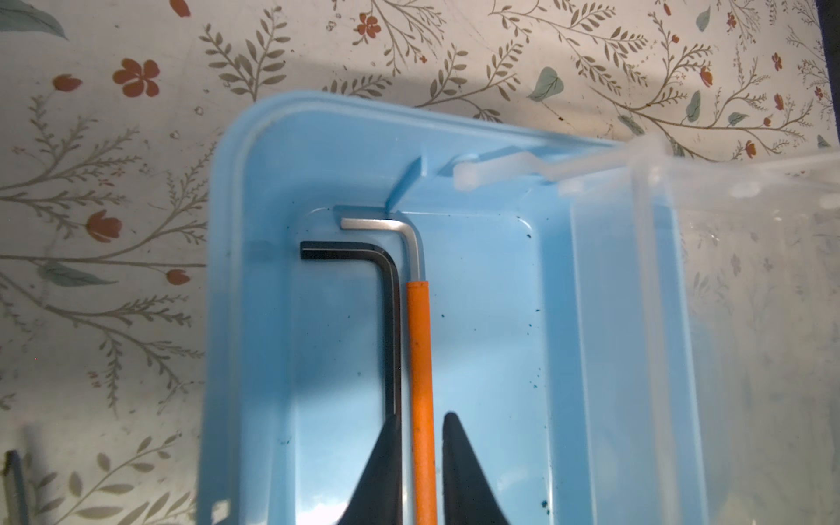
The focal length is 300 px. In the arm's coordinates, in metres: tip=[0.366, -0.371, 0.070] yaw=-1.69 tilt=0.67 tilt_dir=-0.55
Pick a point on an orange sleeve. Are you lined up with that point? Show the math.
Orange sleeve: at (420, 364)
Where the gripper would land, going straight down: (384, 391)
Offset right in the image ≈ 0.016 m
Offset up in the image ≈ 0.012 m
Image right, in the arm's axes = (cos(yaw), sin(yaw)) = (cos(-1.69), sin(-1.69)) = (-0.119, -0.993)
Image up, in the arm's axes = (-sin(yaw), cos(yaw)) = (0.993, -0.119)
Move = offset right * image right + offset up * image up = 0.016 * (-0.119, -0.993) + 0.012 * (0.993, -0.119) = (0.010, -0.017) m
New position = tip + move = (0.366, -0.371) + (0.010, -0.017) = (0.376, -0.388) m
Length of the move = sqrt(0.010^2 + (-0.017)^2) = 0.01972 m
Lined up (within 0.02 m)? 0.01972 < 0.02, so yes
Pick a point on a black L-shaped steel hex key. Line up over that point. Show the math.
Black L-shaped steel hex key: at (391, 327)
Where the gripper would land, going straight down: (384, 391)
Offset right in the image ≈ 0.003 m
Offset up in the image ≈ 0.028 m
Image right, in the arm's axes = (cos(yaw), sin(yaw)) = (cos(-1.69), sin(-1.69)) = (-0.119, -0.993)
Image up, in the arm's axes = (-sin(yaw), cos(yaw)) = (0.993, -0.119)
Move = offset right * image right + offset up * image up = 0.003 * (-0.119, -0.993) + 0.028 * (0.993, -0.119) = (0.027, -0.006) m
New position = tip + move = (0.366, -0.371) + (0.027, -0.006) = (0.393, -0.377) m
Length of the move = sqrt(0.027^2 + (-0.006)^2) = 0.028 m
Lined up to begin with (within 0.02 m)? 0.028 >= 0.02, so no
